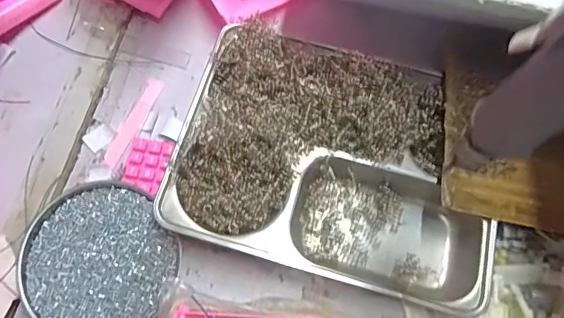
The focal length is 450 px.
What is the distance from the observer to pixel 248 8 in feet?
1.56

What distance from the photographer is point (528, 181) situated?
411 millimetres

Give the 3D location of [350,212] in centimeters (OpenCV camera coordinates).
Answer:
(6.1, 4.9, 42.1)

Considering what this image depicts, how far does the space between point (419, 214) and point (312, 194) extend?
10.2cm

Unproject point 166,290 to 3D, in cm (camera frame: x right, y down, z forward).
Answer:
(-9.6, 10.9, 36.9)

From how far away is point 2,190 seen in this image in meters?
0.40

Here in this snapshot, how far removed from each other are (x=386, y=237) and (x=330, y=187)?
0.223ft

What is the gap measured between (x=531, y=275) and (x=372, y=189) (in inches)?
5.84

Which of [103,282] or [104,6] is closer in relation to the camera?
[103,282]

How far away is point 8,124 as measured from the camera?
42.6 cm

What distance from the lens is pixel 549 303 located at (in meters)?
0.39

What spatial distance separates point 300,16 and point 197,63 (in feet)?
0.42

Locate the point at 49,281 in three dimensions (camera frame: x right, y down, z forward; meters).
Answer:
(-0.199, 0.105, 0.374)

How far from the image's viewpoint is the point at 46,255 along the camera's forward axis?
15.04 inches

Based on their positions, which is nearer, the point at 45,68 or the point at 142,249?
the point at 142,249

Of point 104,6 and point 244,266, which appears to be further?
point 104,6

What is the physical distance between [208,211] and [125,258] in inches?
3.41

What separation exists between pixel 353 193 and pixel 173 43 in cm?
24.8

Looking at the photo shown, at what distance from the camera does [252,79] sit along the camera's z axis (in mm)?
405

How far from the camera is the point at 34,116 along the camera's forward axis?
431 millimetres

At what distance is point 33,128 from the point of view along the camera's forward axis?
1.399 ft
